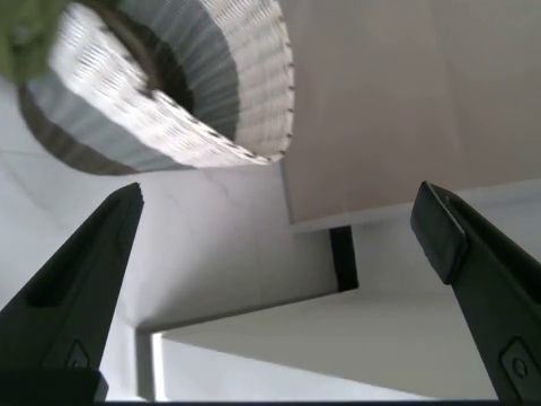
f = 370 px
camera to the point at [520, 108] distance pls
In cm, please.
Roughly 86.8 centimeters from the viewpoint.
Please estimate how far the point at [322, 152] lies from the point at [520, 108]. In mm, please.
About 530 millimeters apart.
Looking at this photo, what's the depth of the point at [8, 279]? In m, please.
Somewhere near 0.678 meters.
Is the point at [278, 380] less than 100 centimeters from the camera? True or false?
true
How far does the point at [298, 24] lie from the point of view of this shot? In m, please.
Roughly 1.249 meters from the viewpoint.
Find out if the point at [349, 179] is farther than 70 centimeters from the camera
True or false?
true
